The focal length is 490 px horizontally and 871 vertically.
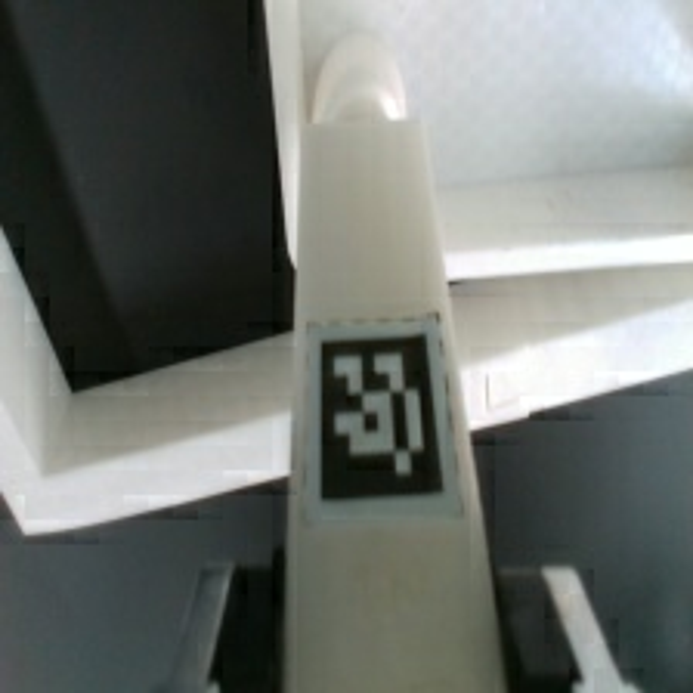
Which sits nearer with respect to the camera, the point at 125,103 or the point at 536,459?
the point at 125,103

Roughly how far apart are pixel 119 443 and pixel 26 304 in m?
0.052

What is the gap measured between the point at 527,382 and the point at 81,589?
25.8 centimetres

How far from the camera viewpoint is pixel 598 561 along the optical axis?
278 millimetres

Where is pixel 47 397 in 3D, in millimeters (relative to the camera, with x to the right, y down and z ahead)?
(-134, 14, 217)

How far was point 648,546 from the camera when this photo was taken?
0.900 ft

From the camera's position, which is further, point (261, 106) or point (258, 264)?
point (258, 264)

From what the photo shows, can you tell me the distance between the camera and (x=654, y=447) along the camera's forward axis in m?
0.245

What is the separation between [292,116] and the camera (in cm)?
15.0

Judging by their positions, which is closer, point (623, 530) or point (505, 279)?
point (505, 279)

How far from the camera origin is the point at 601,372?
0.188m

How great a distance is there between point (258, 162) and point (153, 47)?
0.042 metres

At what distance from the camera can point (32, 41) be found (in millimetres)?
172

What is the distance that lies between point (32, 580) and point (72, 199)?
161mm

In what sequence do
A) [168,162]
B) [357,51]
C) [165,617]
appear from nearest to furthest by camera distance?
1. [357,51]
2. [168,162]
3. [165,617]

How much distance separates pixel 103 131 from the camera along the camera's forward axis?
0.605ft

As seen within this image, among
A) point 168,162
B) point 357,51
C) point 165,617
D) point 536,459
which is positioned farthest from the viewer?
point 165,617

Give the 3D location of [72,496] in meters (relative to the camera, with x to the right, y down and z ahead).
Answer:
(-0.121, 0.038, 0.213)

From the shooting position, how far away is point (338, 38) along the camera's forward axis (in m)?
0.168

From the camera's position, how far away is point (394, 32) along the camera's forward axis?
16.8 centimetres

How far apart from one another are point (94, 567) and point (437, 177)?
23.0cm

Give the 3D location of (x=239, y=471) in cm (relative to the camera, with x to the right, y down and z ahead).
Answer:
(-4.7, 3.1, 20.7)

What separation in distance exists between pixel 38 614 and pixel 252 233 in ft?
0.702
